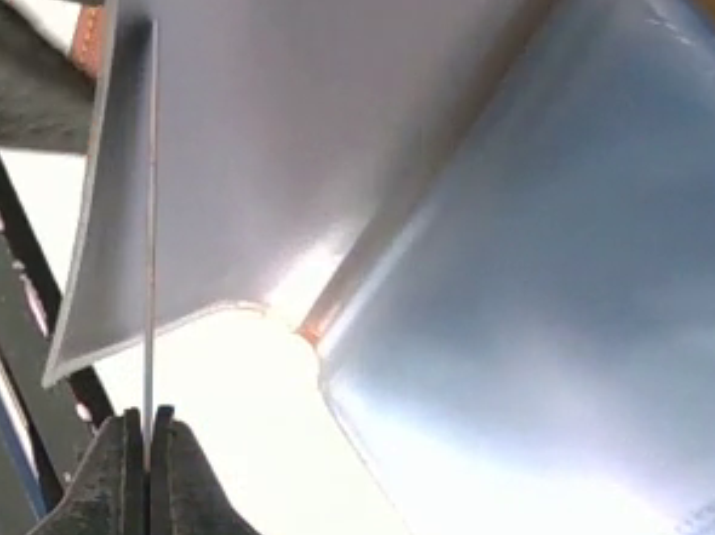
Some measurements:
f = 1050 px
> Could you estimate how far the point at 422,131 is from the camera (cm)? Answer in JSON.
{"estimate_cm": 16.1}
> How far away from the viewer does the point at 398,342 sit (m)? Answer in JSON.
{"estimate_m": 0.188}
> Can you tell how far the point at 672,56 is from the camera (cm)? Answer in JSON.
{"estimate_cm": 13.5}
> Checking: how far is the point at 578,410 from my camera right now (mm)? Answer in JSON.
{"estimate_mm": 164}
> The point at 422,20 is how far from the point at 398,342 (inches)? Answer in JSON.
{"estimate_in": 2.5}
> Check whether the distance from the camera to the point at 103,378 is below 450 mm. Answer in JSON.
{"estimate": true}
